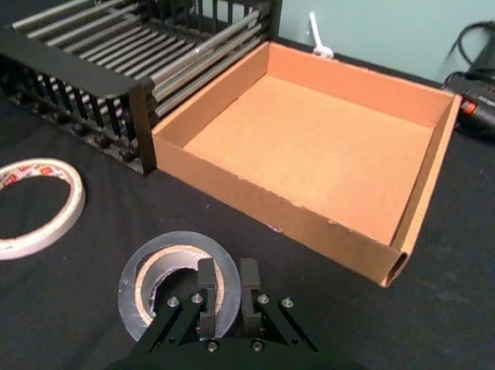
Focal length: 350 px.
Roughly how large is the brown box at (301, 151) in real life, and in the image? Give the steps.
Real span ~ 20.0 cm
Opposite edges: (176, 110), (431, 194)
Span in pixels = sqrt((431 - 176)**2 + (194 - 110)**2) = 268 px
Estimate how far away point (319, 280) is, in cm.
22.6
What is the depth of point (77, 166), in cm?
30.6
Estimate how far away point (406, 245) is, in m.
0.20
